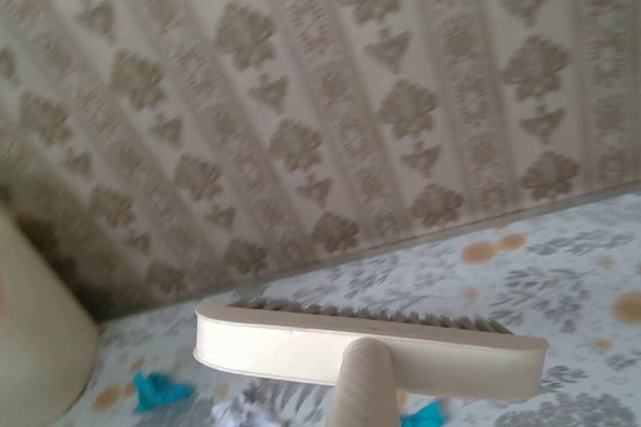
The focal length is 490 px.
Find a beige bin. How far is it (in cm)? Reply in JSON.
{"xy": [28, 373], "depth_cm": 58.9}
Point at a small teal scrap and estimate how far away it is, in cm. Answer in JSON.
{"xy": [156, 389], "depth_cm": 53.6}
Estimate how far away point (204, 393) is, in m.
0.568
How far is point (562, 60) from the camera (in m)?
0.514
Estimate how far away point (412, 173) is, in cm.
61.2
